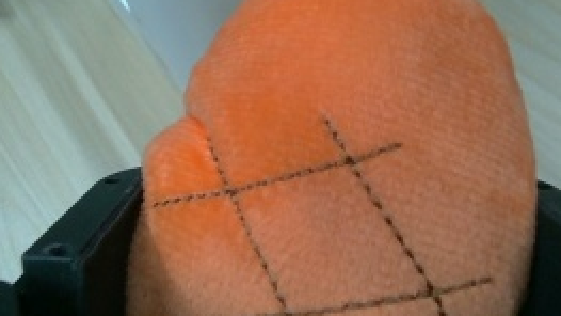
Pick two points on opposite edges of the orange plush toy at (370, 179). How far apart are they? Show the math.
Physical size ≈ 6.1 cm
Edge pixels: (151, 146), (535, 204)
Size in the image = √((535 - 151)² + (204 - 146)²) = 388 px
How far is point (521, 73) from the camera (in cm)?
27.2
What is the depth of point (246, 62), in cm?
7.1
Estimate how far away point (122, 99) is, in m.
0.288
